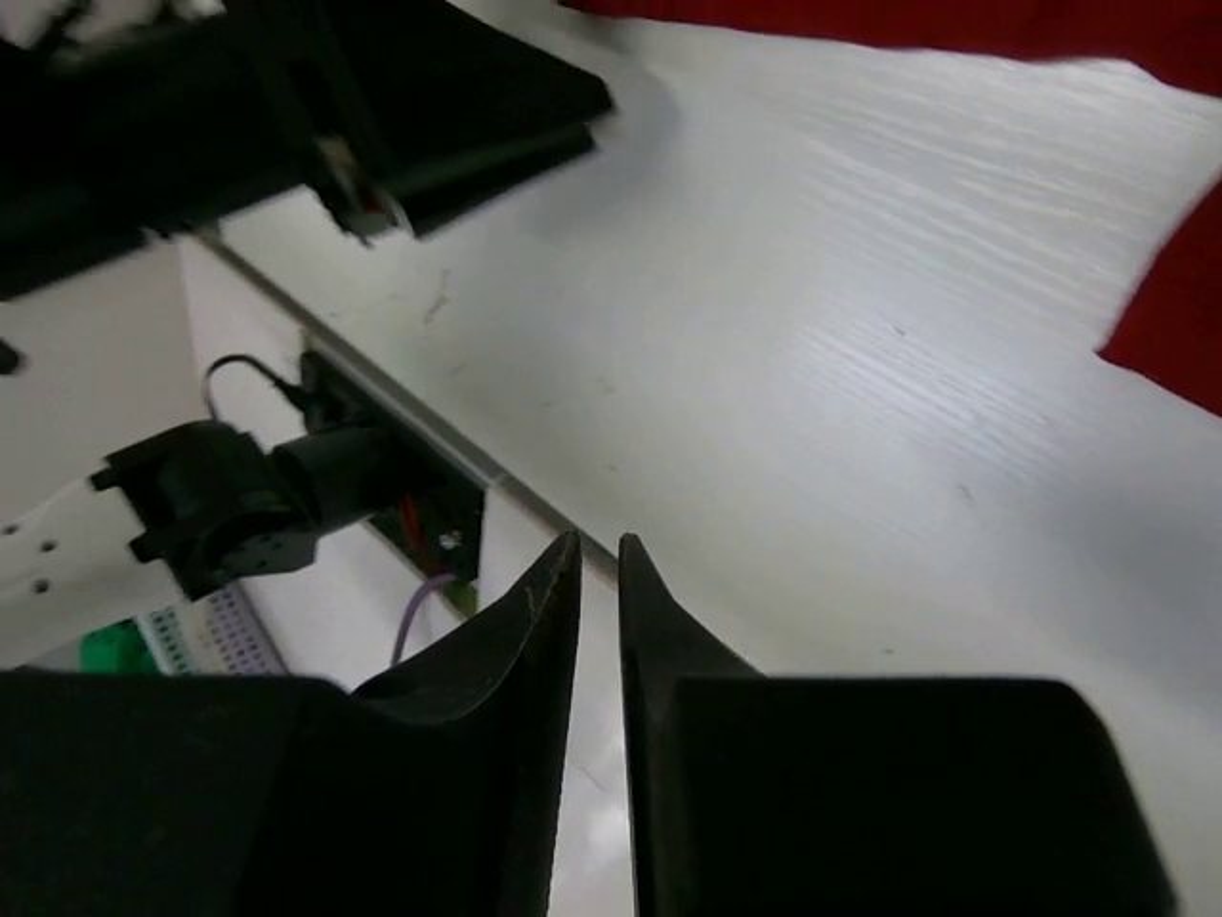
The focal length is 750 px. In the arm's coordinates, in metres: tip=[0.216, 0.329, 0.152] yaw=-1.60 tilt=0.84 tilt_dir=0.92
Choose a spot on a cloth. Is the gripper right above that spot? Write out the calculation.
Cloth: at (1169, 333)
Spot straight below the gripper: (905, 380)
Error right in the image ≈ 0.067 m
Error up in the image ≈ 0.029 m
Image right, in the arm's axes = (cos(yaw), sin(yaw)) = (cos(-1.60), sin(-1.60)) = (-0.029, -1.000)
Image up, in the arm's axes = (-sin(yaw), cos(yaw)) = (1.000, -0.029)
Move = error right * image right + error up * image up = 0.067 * (-0.029, -1.000) + 0.029 * (1.000, -0.029) = (0.027, -0.068) m
Target = tip + move = (0.216, 0.329) + (0.027, -0.068) = (0.243, 0.261) m
Length of the move = sqrt(0.027^2 + (-0.068)^2) = 0.073 m
Lined up (within 0.02 m)? 0.073 >= 0.02, so no
